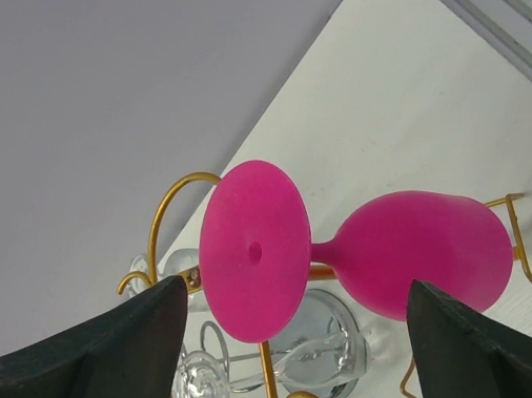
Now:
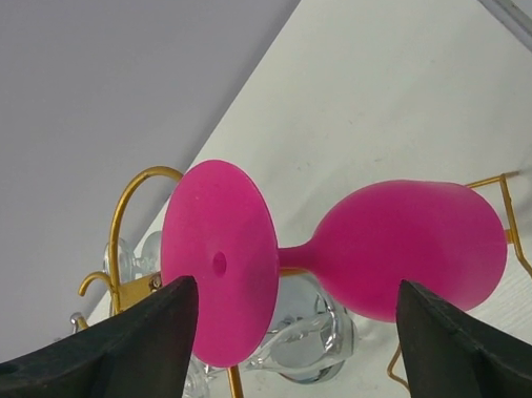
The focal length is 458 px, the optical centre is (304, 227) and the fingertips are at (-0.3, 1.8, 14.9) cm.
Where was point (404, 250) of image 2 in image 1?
[417, 249]
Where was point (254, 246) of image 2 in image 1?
[288, 235]
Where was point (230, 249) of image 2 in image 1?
[266, 239]
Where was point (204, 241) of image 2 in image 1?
[241, 232]
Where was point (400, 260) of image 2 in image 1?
[414, 261]
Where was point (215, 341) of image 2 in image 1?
[246, 321]
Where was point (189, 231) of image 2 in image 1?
[227, 224]
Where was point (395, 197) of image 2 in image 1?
[411, 205]
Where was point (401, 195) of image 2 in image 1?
[416, 203]
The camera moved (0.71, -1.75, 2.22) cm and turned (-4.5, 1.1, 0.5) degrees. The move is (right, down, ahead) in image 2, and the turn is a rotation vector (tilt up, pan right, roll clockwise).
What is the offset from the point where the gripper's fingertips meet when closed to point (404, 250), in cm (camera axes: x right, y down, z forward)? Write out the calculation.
In image 1: (417, 249)
Lens distortion: small
Corrected for the turn = (417, 249) rotated by (4.5, -1.1, -0.5) degrees = (408, 212)
Parallax in y = 212 - 250 = -38 px
Pixels from centre = 212 - 227 = -15 px
Depth = (focal length · move down - pixels from centre · move ahead) / parallax = (458 · (-1.75) - (-15) · 2.22) / (-38) = (-801.5 - (-33.3)) / (-38) = -768.2 / (-38) = 20.2 cm
Right of the camera = (x - centre x) · depth / focal length = (404 - 304) · 20.2 / 458 = 4.4 cm
Down from the camera = (y - centre y) · depth / focal length = (250 - 227) · 20.2 / 458 = 1.0 cm
Offset = (right, down, depth) - fingertips = (4.4, 1.0, 20.2) - (-0.3, 1.8, 14.9) = (4.7, -0.8, 5.3) cm
If I closed now, would that point be between the fingertips? no
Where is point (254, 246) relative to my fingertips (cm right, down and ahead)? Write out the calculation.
In image 1: (288, 235)
Lens distortion: small
Corrected for the turn = (288, 235) rotated by (4.5, -1.1, -0.5) degrees = (279, 199)
Parallax in y = 199 - 246 = -47 px
Pixels from centre = 199 - 227 = -28 px
Depth = (focal length · move down - pixels from centre · move ahead) / parallax = (458 · (-1.75) - (-28) · 2.22) / (-47) = (-801.5 - (-62.16)) / (-47) = -739.34 / (-47) = 15.7 cm
Right of the camera = (x - centre x) · depth / focal length = (254 - 304) · 15.7 / 458 = -1.7 cm
Down from the camera = (y - centre y) · depth / focal length = (246 - 227) · 15.7 / 458 = 0.7 cm
Offset = (right, down, depth) - fingertips = (-1.7, 0.7, 15.7) - (-0.3, 1.8, 14.9) = (-1.4, -1.1, 0.8) cm
If I closed now, would that point be between the fingertips? maybe
